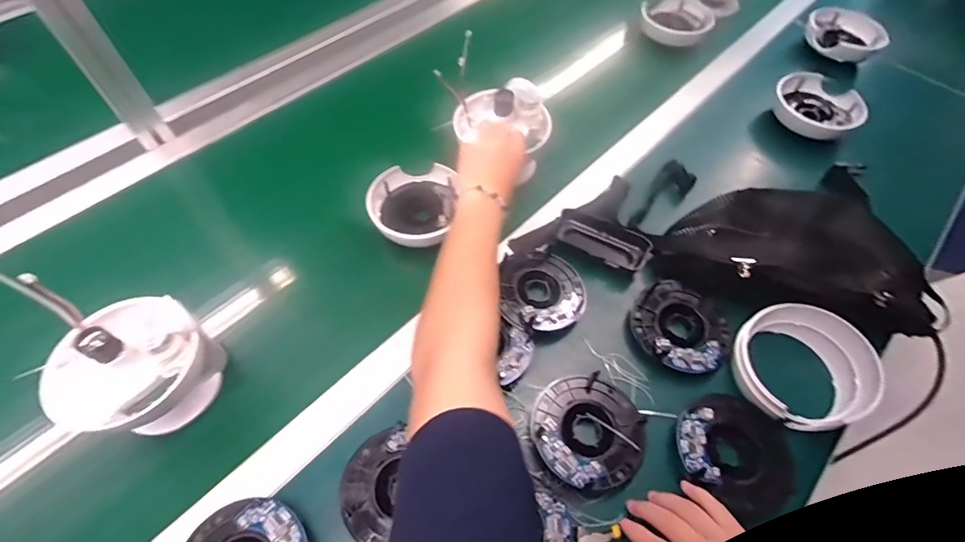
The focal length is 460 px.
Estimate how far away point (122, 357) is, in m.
0.36
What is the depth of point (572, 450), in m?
0.42
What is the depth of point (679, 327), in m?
0.48
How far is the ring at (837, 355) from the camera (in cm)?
44.8
